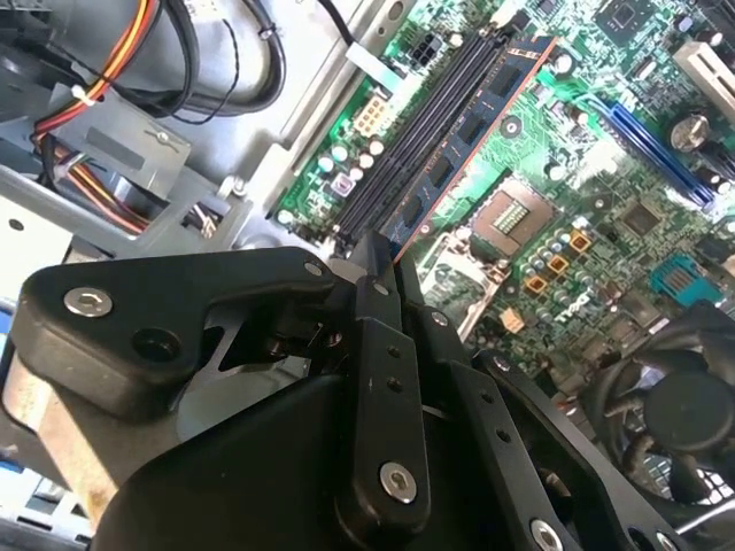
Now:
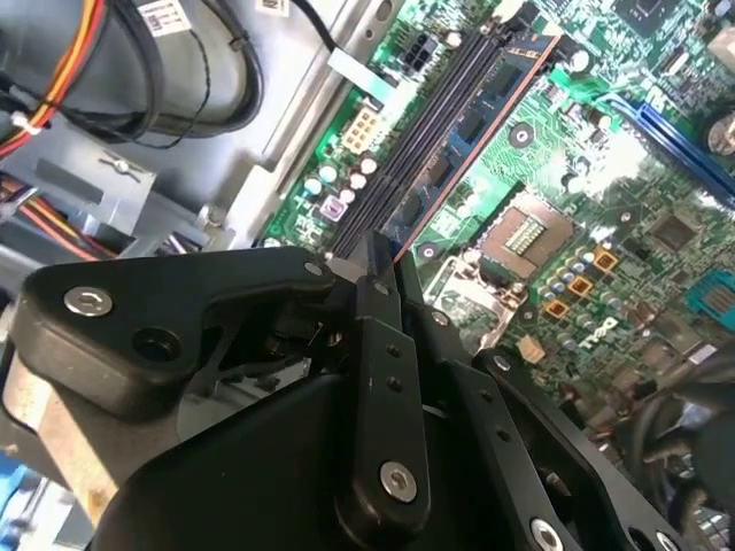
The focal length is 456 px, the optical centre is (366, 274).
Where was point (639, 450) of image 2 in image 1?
[601, 407]
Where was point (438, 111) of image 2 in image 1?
[439, 103]
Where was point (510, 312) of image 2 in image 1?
[495, 286]
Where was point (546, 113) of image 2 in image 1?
[533, 108]
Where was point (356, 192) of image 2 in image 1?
[364, 170]
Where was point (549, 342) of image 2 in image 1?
[528, 315]
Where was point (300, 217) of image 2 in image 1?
[312, 192]
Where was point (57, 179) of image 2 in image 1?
[105, 146]
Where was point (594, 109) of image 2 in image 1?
[574, 107]
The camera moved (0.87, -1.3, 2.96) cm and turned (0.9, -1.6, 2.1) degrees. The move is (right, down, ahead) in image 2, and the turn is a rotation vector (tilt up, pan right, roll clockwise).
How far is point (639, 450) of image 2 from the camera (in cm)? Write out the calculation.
Match in image 1: (601, 407)
Lens distortion: small
Without the rotation = (601, 407) rotated by (-0.9, 1.6, -2.1) degrees = (623, 408)
Shift in y = 408 - 450 = -42 px
Pixels from centre = 408 - 274 = 134 px
Depth = (focal length * move down - pixels from centre * move ahead) / shift = (456 * (-1.3) - 134 * 2.96) / (-42) = (-592.8 - 396.64) / (-42) = -989.44 / (-42) = 23.6 cm
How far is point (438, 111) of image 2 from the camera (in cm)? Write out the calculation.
Match in image 1: (439, 103)
Lens distortion: small
Without the rotation = (439, 103) rotated by (-0.9, 1.6, -2.1) degrees = (445, 108)
Shift in x = 445 - 438 = 7 px, too small to triangulate
Estimated depth ≈ 20.9 cm
